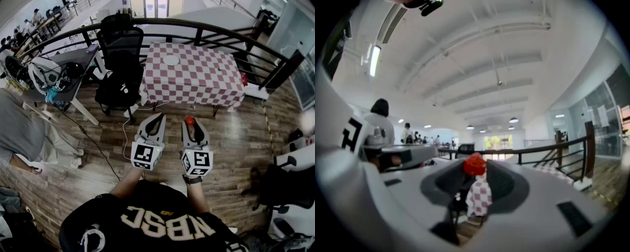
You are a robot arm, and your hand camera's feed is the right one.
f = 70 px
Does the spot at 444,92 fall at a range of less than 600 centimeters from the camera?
yes
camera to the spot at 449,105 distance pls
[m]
Roughly 5.513 meters.
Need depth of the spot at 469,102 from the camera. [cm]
512.6 centimeters, roughly.
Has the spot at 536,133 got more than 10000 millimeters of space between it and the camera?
no
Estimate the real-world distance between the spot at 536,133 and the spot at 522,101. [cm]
Close to 234.4 centimeters.
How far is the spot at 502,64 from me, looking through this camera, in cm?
Roughly 210.4 centimeters.
